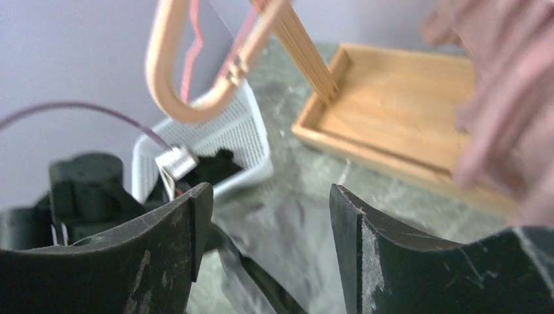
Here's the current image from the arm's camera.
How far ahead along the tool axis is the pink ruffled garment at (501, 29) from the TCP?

about 15.9 cm

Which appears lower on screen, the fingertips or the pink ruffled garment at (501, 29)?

the fingertips

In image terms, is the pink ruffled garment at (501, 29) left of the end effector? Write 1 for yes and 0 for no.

0

